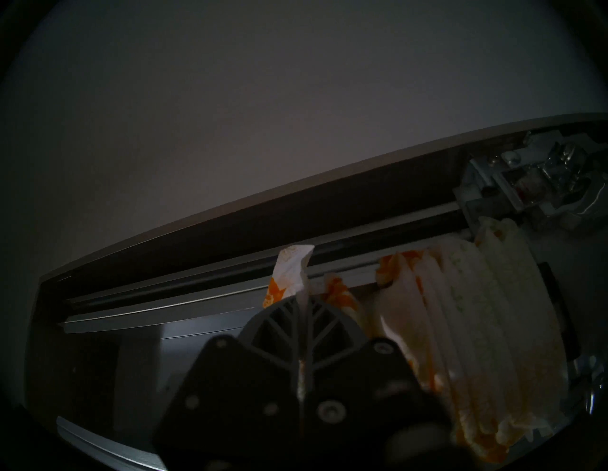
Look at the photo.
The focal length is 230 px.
Next, the distance between the point at (422,74) and the point at (212,357). Use cm.
38.8
Under 12 centimeters from the camera, the point at (422,74)? Reply YES or NO.
NO
Estimate depth: the point at (142,104). Use cm.
32.4
The point at (150,250) is how far from the camera? Use cm.
17.7
Depth estimate for the point at (197,403), please. Use cm.
5.1
How far back from the point at (212,357) is the point at (325,78) along the optical axis? Use cm.
27.3
